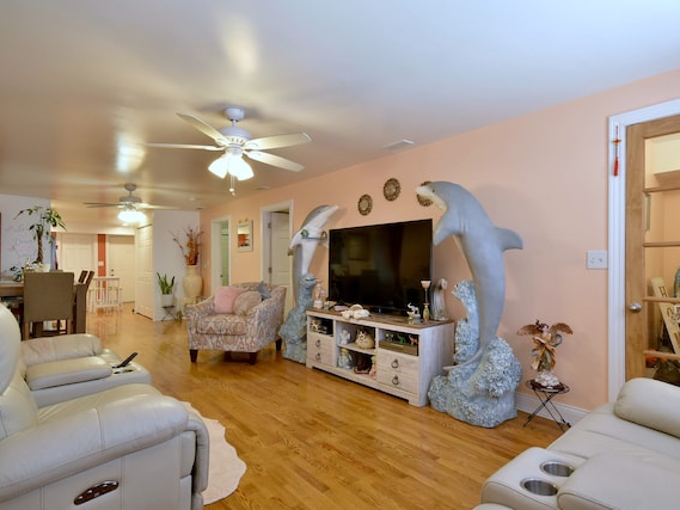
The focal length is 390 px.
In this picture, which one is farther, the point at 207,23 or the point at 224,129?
the point at 224,129

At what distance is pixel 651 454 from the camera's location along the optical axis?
1.35 metres

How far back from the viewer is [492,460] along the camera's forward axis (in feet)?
7.29

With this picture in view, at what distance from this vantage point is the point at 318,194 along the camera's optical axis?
5.03 meters

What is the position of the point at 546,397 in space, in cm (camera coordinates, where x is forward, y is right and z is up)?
(279, 151, -104)

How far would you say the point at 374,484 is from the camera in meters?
2.03

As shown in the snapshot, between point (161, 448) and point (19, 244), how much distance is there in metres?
6.83

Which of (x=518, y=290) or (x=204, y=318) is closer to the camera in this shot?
(x=518, y=290)

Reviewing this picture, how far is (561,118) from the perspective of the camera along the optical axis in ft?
8.98

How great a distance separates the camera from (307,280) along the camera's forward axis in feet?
14.8

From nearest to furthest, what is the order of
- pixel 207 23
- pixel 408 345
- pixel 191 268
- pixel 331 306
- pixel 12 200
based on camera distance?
1. pixel 207 23
2. pixel 408 345
3. pixel 331 306
4. pixel 12 200
5. pixel 191 268

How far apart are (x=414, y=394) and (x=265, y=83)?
2.53 metres

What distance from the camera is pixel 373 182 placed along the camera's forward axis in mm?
4250

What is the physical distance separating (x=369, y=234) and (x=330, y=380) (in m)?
1.49

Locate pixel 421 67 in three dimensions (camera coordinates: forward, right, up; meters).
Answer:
(2.25, 0.47, 1.09)

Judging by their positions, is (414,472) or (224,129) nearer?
(414,472)

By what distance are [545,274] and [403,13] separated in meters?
2.04

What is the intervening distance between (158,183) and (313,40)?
420 cm

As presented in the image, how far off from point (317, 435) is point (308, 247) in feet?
8.27

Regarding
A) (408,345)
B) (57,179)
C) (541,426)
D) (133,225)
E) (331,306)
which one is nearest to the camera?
(541,426)

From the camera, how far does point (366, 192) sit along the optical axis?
4335 mm

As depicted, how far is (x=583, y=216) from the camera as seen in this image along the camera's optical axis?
2.62 meters

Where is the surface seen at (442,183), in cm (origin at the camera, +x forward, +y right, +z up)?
(299, 80, 55)
